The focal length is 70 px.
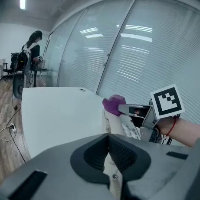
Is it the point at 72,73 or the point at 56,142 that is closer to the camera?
the point at 56,142

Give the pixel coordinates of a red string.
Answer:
[172,126]

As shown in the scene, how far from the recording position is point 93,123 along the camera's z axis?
0.295 meters

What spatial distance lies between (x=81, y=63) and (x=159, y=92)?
94.5cm

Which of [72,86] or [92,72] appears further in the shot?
[72,86]

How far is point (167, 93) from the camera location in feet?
0.308

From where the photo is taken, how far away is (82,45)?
2.557 feet

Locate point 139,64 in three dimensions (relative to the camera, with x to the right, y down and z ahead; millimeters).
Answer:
(321, -306, 448)

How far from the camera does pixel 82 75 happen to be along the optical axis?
81.9 cm

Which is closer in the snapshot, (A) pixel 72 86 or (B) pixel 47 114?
(B) pixel 47 114

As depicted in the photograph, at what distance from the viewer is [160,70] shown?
359 millimetres

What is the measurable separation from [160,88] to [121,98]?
0.417 meters

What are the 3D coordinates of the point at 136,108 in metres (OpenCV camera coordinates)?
(0.103, 0.026, 0.166)

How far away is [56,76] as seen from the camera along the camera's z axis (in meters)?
1.327

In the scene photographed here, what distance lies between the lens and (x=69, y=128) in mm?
227

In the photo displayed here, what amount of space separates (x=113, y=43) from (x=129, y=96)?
1.788ft

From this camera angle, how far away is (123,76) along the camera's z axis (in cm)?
54.3

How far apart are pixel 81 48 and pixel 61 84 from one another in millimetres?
769
